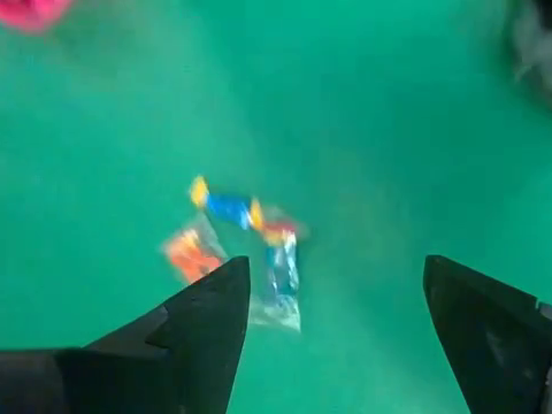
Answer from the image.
Quick one: depth of the spot at (28, 104) in inches? Number only.
=> 14
Can you tell me whether the spot at (67, 74) or the spot at (234, 202) is closer to the camera?
=> spot at (234, 202)
Of the two, the spot at (485, 314) and the spot at (372, 35), which one is farther back?
=> spot at (372, 35)
